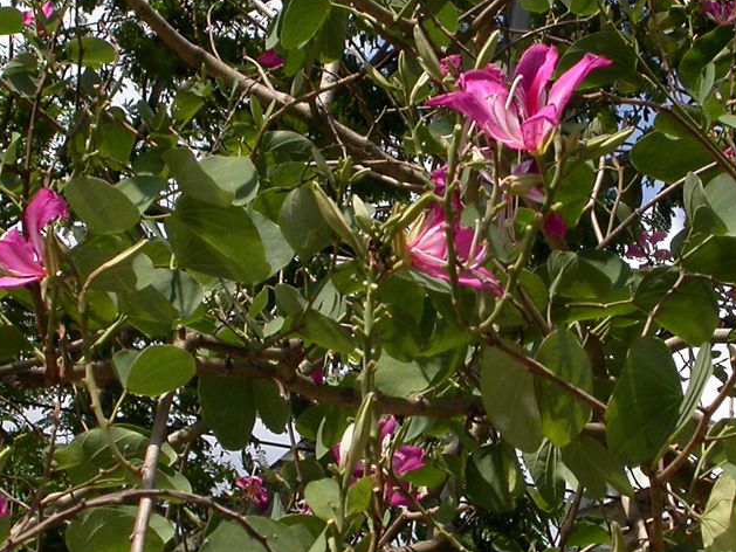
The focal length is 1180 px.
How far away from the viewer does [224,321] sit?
4.50ft

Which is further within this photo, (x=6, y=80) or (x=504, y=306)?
(x=6, y=80)

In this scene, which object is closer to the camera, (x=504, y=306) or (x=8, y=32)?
(x=504, y=306)

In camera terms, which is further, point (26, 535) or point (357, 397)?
point (357, 397)

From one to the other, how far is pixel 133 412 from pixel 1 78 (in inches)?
108

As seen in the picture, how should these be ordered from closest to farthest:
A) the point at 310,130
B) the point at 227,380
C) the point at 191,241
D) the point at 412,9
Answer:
the point at 191,241 < the point at 227,380 < the point at 412,9 < the point at 310,130

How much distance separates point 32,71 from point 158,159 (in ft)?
1.86

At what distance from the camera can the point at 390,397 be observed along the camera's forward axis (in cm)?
117

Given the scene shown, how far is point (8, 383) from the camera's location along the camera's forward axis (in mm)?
1312

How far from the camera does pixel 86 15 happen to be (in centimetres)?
414

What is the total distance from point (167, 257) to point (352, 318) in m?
0.23

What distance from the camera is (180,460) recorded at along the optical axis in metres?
1.94

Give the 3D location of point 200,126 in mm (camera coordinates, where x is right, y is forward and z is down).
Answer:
(-424, 3070, -380)

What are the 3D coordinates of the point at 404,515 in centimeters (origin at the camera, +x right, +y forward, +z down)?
(4, 116, 24)

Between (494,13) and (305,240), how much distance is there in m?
0.76

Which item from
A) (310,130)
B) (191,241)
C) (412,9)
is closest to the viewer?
(191,241)

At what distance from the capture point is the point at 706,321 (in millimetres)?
1033

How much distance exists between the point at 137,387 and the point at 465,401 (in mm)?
352

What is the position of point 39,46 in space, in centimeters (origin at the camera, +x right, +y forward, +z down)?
(-55, 206, -39)

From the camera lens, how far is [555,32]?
2.66 m

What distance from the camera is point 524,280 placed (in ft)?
3.39

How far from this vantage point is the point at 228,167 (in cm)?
116

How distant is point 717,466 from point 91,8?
3646mm
